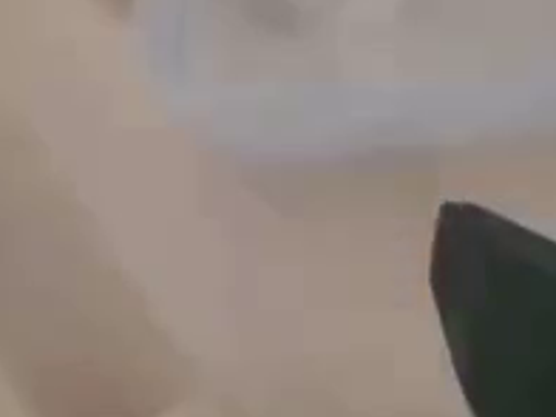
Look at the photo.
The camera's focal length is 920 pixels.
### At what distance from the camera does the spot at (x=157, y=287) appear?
about 27.7 cm

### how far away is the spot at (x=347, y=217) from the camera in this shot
about 28.1 cm

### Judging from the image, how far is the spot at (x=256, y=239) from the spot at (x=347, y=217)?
about 2.7 cm

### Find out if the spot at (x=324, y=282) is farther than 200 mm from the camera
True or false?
true

